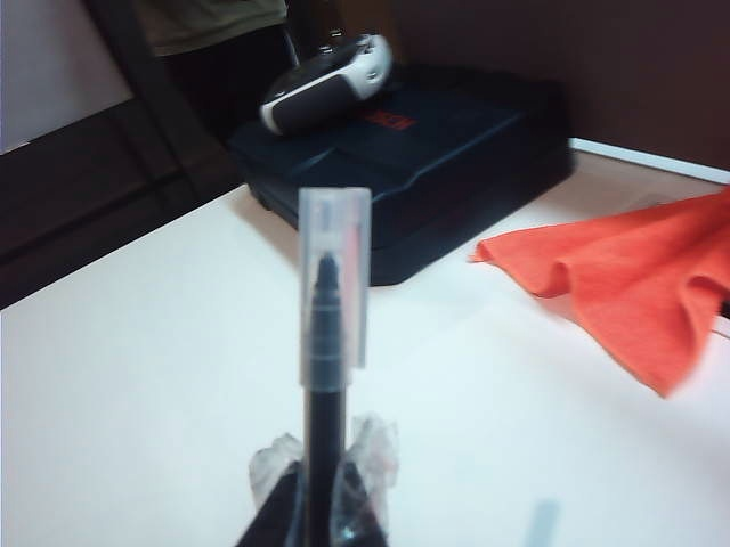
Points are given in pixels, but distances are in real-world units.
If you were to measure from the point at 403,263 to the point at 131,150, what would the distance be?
2444mm

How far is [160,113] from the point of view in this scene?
2517mm

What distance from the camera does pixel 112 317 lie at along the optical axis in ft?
1.937

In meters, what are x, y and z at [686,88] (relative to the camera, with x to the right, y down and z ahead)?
(0.250, -0.146, 0.414)

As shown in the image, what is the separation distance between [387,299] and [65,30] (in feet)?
7.054

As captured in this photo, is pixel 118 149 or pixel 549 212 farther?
pixel 118 149

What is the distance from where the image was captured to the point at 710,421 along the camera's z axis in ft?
0.950

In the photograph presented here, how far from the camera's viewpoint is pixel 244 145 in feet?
2.111

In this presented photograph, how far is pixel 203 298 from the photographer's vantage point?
56.4cm

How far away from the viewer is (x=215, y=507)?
0.344m

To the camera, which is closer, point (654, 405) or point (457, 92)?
point (654, 405)

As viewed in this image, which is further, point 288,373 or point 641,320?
point 288,373

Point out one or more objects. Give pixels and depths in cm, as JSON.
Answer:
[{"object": "dark barrel", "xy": [324, 433], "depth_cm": 9.4}]

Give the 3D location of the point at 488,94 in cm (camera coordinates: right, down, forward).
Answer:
(12.1, -18.4, 53.7)

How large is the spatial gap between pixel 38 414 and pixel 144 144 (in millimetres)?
2326

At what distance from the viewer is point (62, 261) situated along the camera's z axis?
251.1 cm

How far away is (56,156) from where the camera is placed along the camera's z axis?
7.802 ft

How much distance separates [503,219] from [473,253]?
2.35 inches
